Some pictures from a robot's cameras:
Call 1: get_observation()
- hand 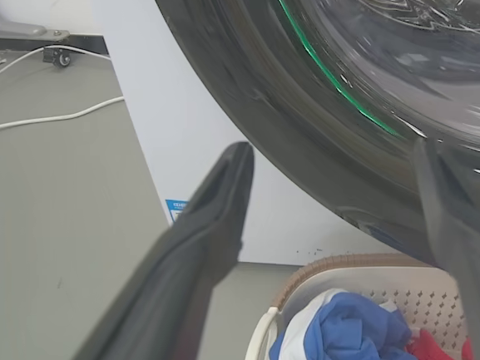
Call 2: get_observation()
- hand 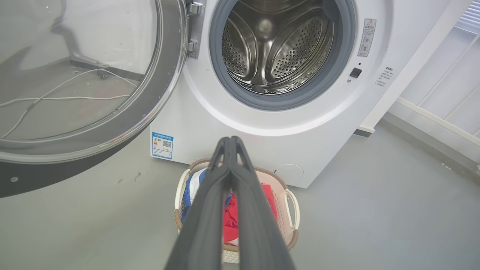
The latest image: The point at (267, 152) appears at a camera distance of 24.3 inches.
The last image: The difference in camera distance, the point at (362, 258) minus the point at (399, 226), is -5.7 inches.
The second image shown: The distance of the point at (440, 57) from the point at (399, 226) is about 60.7 inches.
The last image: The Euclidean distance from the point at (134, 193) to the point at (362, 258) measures 30.5 inches.
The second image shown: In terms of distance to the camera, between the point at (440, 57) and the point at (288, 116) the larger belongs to the point at (440, 57).
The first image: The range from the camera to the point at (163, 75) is 15.0 inches.
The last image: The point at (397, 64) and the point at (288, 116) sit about 11.4 inches from each other.
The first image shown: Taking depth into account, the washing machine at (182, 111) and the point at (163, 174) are 3.8 inches apart.
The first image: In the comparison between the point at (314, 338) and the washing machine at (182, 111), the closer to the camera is the point at (314, 338).
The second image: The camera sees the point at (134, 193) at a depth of 22.5 inches.
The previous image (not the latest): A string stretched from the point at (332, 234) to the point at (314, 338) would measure 6.8 inches.
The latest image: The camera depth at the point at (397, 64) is 16.8 inches.
